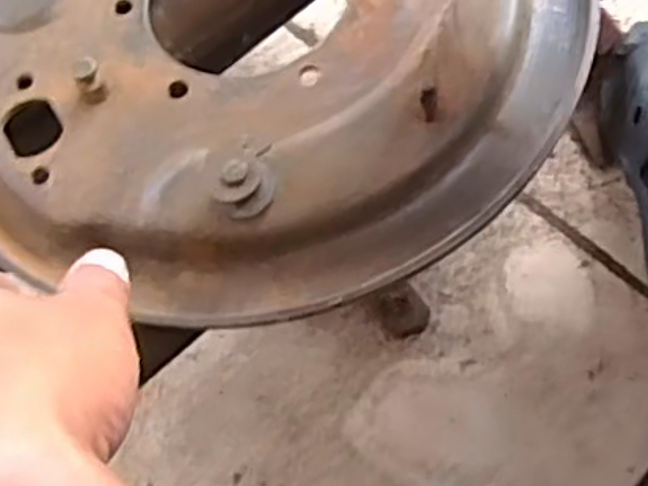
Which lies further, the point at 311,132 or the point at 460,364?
the point at 460,364

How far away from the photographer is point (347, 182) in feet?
1.168

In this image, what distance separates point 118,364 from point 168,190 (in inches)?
5.10

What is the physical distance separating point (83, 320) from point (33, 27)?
21.3cm

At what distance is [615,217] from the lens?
713 millimetres

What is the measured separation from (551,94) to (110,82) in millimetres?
189

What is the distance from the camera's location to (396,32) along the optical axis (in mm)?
383

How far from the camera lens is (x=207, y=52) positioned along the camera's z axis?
467 millimetres

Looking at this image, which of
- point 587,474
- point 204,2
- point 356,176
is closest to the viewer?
point 356,176

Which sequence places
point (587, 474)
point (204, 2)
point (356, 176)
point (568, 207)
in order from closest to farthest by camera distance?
1. point (356, 176)
2. point (204, 2)
3. point (587, 474)
4. point (568, 207)

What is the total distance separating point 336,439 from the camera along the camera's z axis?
0.679 m

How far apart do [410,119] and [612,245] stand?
399 mm

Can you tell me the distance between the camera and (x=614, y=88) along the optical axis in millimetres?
718

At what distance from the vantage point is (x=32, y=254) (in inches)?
14.64

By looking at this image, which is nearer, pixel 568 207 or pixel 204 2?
pixel 204 2

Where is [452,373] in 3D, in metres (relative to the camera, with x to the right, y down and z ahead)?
(0.097, 0.097, 0.686)

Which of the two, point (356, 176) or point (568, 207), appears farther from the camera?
point (568, 207)

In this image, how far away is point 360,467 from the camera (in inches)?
26.39

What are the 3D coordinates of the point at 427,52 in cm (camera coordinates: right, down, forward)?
(4.3, -8.0, 37.1)

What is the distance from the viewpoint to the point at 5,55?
0.406 m

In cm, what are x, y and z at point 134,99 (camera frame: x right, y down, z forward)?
(-8.1, -6.2, 38.7)

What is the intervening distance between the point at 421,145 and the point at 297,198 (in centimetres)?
5.4

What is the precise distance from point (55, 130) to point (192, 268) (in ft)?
0.283
